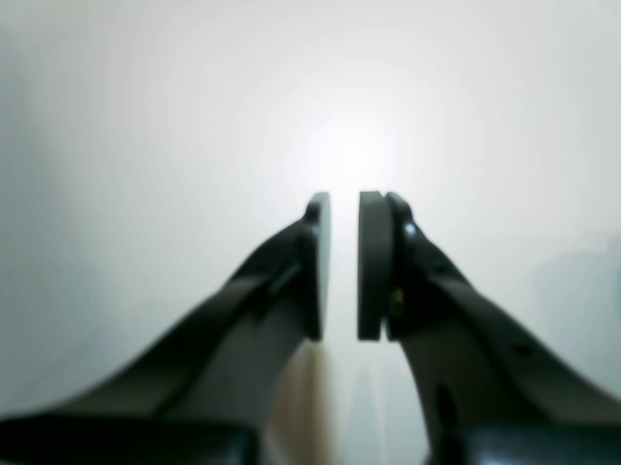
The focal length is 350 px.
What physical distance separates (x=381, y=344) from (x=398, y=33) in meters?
0.20

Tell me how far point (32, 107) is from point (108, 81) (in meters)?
0.04

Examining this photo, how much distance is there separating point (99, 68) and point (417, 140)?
0.20 meters

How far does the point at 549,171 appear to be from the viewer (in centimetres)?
20.8

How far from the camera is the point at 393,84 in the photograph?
0.22m

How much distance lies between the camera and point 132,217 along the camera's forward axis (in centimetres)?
19.7

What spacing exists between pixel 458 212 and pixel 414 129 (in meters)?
0.06

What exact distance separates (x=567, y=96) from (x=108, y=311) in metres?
0.31

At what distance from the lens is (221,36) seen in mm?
232

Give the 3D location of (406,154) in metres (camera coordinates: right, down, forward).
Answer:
(0.059, -0.047, 0.209)

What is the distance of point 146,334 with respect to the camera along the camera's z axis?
0.18 m

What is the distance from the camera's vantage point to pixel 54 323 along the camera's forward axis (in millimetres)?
181

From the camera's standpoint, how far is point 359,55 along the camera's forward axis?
230 millimetres

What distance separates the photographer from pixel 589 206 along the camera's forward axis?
0.20 m

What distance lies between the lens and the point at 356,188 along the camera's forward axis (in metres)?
0.20

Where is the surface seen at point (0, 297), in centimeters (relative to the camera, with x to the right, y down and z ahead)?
(-14.8, 3.2, 18.5)

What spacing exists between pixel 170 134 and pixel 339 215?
4.23 inches

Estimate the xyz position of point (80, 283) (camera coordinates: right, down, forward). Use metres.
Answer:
(-0.113, 0.026, 0.187)
